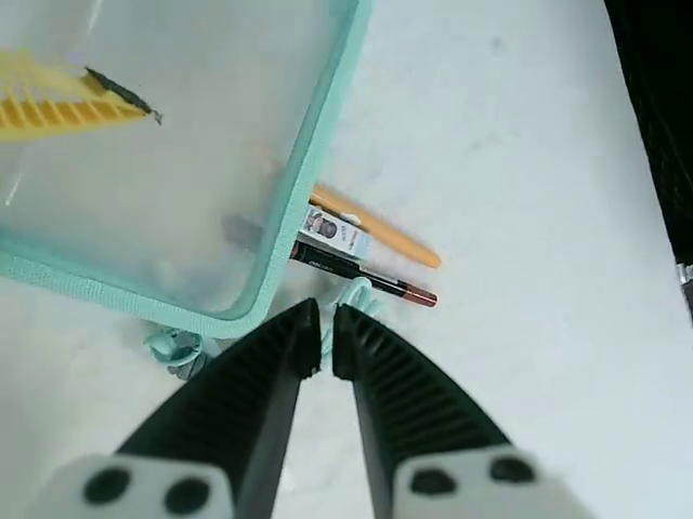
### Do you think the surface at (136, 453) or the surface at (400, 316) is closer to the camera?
The surface at (136, 453).

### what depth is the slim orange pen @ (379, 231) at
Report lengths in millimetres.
302 millimeters.

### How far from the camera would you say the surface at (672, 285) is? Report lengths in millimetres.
420 millimeters.

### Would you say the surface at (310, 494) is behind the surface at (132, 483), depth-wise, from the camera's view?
Yes.

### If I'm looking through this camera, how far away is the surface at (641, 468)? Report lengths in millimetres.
394 millimeters.

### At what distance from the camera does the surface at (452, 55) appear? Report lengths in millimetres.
339 millimeters.

